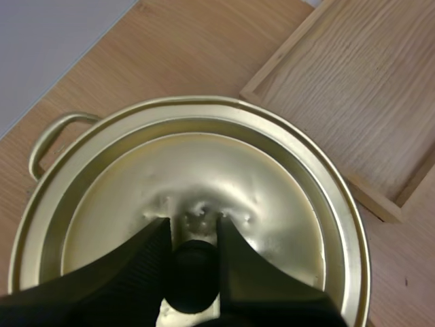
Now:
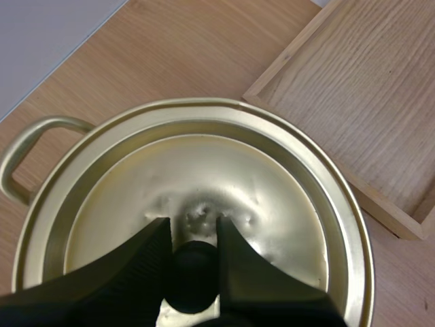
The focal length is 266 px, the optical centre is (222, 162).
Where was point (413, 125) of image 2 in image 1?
[398, 118]
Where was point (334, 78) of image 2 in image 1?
[325, 74]
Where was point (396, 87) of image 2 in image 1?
[383, 83]
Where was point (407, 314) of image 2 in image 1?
[388, 289]
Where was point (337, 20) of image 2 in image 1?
[328, 20]
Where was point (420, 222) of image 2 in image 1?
[400, 206]
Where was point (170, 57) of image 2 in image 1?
[174, 57]
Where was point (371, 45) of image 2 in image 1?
[360, 43]
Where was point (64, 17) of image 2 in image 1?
[76, 21]
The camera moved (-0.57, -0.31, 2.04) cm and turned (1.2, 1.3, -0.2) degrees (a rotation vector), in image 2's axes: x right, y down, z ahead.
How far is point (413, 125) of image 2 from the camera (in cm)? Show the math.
In image 1: (398, 118)
Lens distortion: small
Without the rotation = (398, 118) rotated by (-1.2, -1.3, 0.2) degrees = (389, 125)
Disparity in x = 389 − 413 = -24 px
Pixels from centre = 389 − 222 = 167 px
Depth = (focal length × move right − pixels from centre × move ahead) / disparity = (266 × (-0.57) − 167 × 2.04) / (-24) = (-151.62 − 340.68) / (-24) = -492.3 / (-24) = 20.5 cm
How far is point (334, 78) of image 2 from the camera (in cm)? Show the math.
In image 1: (325, 74)
Lens distortion: small
Without the rotation = (325, 74) rotated by (-1.2, -1.3, 0.2) degrees = (318, 81)
Disparity in x = 318 − 334 = -16 px
Pixels from centre = 318 − 222 = 96 px
Depth = (focal length × move right − pixels from centre × move ahead) / disparity = (266 × (-0.57) − 96 × 2.04) / (-16) = (-151.62 − 195.84) / (-16) = -347.46 / (-16) = 21.7 cm
